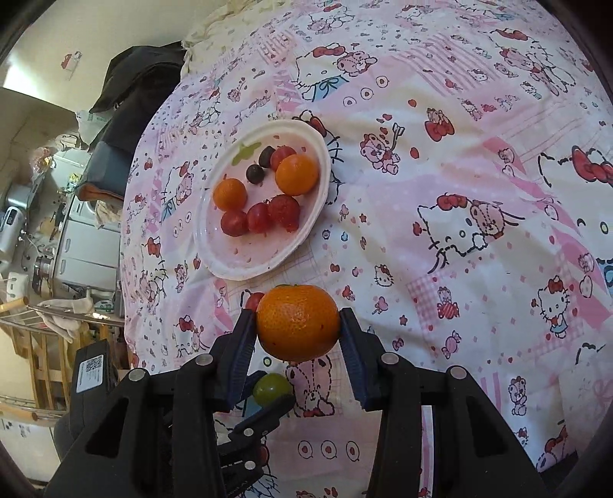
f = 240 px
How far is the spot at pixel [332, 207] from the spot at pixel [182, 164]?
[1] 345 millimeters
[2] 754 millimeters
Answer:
1
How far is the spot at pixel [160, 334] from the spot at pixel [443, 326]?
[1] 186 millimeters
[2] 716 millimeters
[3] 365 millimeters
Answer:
3
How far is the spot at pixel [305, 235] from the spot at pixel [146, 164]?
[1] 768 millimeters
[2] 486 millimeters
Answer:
2
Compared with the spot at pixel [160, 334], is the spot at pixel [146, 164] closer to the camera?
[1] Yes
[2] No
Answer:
2
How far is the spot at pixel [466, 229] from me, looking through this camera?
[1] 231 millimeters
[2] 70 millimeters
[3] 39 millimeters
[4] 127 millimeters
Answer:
4
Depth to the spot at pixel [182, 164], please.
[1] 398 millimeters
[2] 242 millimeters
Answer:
1
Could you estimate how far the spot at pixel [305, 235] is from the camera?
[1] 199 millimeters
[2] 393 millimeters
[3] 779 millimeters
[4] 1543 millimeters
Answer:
1
